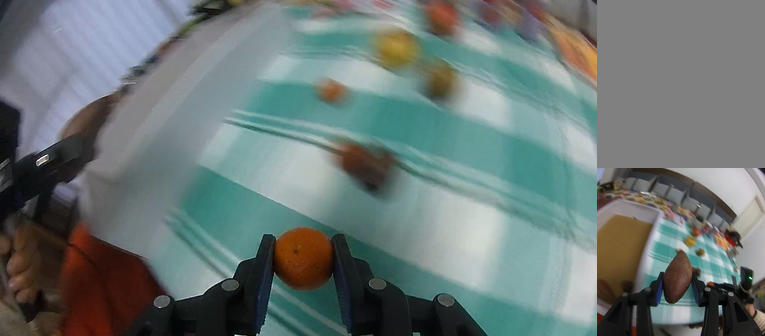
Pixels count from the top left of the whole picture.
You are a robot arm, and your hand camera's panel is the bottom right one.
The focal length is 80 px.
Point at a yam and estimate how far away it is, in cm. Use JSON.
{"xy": [677, 277], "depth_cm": 9.5}
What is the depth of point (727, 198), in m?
1.164
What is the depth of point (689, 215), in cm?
108.5
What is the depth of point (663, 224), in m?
0.499
